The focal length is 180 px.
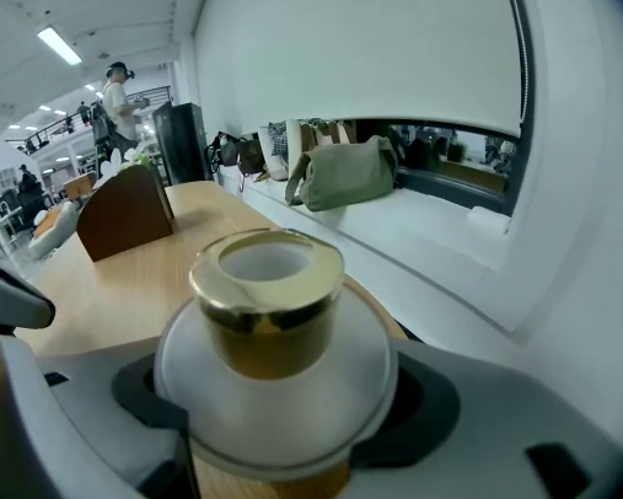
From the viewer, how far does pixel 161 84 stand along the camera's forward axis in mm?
2884

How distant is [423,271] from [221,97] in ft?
7.17

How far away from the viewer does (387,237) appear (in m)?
0.46

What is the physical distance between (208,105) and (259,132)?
2.10 meters

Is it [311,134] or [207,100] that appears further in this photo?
[207,100]

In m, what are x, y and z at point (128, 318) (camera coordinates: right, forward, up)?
(-0.171, 0.122, -0.072)

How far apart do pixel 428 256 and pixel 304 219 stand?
0.46 m

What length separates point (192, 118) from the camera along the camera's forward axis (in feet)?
4.28

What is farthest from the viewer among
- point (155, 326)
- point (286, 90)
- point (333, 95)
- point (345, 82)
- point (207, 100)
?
point (207, 100)

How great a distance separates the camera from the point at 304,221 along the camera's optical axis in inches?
28.72

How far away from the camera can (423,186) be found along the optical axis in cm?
60.9

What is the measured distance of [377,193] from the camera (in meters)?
0.55

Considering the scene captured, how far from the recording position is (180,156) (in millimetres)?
1404

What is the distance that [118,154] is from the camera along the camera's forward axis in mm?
168

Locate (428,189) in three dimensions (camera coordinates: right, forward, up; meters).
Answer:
(0.415, 0.597, 0.200)

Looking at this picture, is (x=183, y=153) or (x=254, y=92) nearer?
(x=254, y=92)

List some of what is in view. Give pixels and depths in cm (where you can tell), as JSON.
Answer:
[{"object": "green bag", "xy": [350, 172], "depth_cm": 48.3}, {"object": "container", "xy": [273, 348]}]

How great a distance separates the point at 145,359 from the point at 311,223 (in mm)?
665
